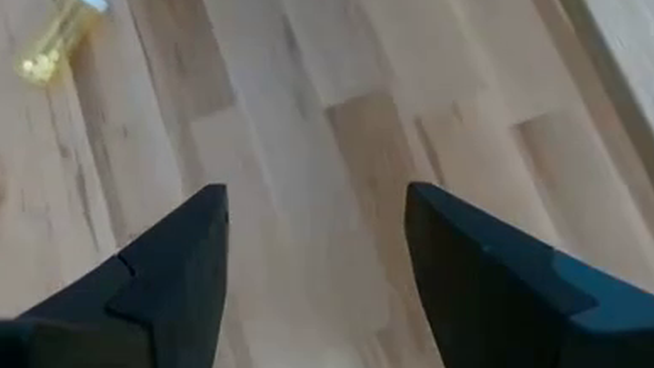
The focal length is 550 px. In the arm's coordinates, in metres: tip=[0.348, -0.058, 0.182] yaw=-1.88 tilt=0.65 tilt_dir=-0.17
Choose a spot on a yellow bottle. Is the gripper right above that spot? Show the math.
Yellow bottle: at (80, 2)
Spot straight below the gripper: (331, 244)
Gap right in the image ≈ -0.140 m
Gap up in the image ≈ 0.134 m
Image right, in the arm's axes = (cos(yaw), sin(yaw)) = (cos(-1.88), sin(-1.88)) = (-0.304, -0.953)
Image up, in the arm's axes = (-sin(yaw), cos(yaw)) = (0.953, -0.304)
Move = gap right * image right + gap up * image up = -0.140 * (-0.304, -0.953) + 0.134 * (0.953, -0.304) = (0.170, 0.093) m
New position = tip + move = (0.348, -0.058) + (0.170, 0.093) = (0.518, 0.035) m
Length of the move = sqrt(0.170^2 + 0.093^2) = 0.194 m
Lined up (within 0.02 m)? 0.194 >= 0.02, so no
